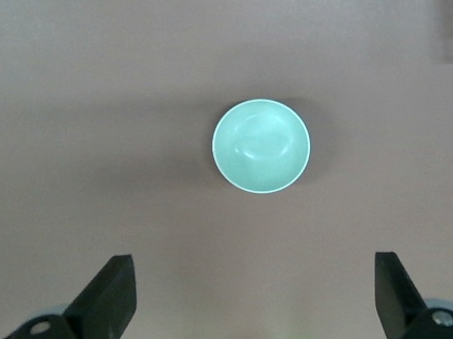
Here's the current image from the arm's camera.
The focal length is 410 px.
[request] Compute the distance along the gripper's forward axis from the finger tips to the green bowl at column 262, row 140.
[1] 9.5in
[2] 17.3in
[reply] 2
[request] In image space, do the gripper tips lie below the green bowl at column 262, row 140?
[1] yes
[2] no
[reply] 1
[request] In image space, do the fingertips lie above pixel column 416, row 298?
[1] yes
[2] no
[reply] 1
